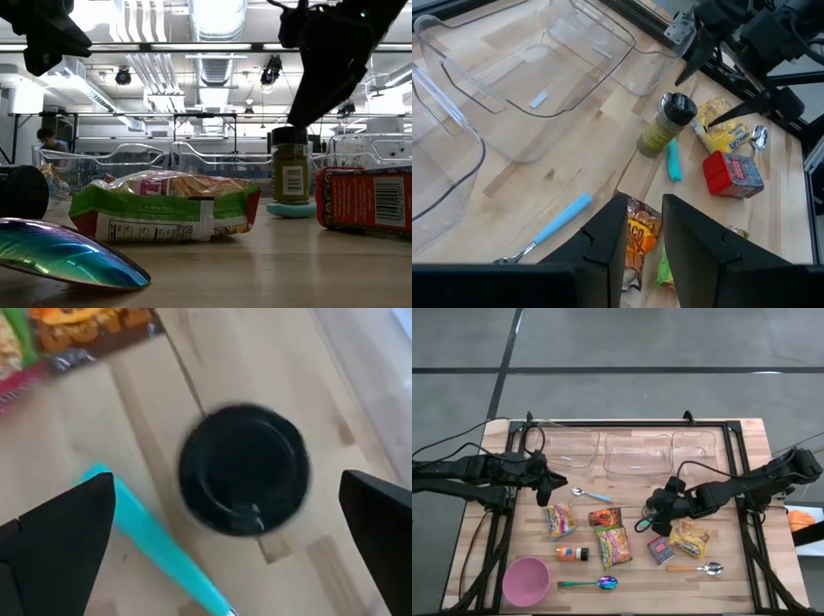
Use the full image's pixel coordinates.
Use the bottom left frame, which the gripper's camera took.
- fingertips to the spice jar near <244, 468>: Right 3 mm, up 4 mm, forward 8 mm.
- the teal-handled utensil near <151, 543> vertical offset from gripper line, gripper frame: Down 70 mm.
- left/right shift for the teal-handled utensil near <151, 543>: Left 39 mm.
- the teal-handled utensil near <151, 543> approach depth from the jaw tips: 64 mm.
